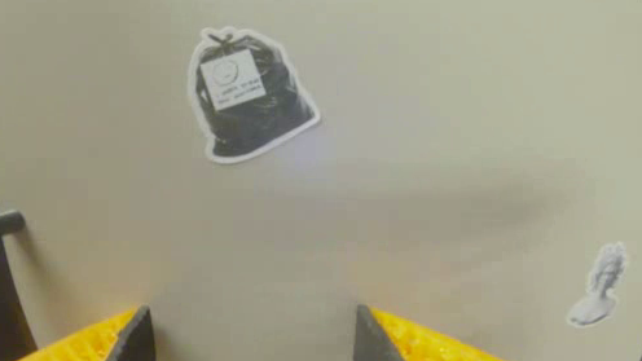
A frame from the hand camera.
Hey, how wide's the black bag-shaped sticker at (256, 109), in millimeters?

It's about 37 millimeters across.

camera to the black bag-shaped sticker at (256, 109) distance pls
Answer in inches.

Maybe 5.6 inches.

